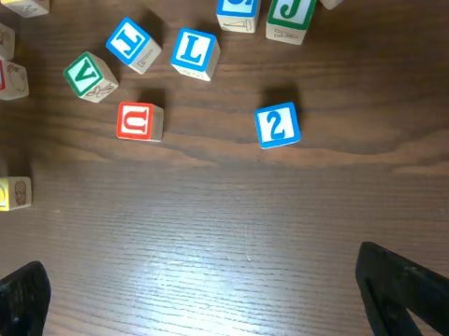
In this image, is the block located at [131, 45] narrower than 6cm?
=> Yep.
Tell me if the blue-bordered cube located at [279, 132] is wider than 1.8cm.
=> Yep.
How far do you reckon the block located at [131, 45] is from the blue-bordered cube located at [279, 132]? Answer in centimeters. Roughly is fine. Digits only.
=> 14
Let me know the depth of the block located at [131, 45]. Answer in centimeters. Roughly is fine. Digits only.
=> 25
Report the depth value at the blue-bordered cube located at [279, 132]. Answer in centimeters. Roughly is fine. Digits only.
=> 23
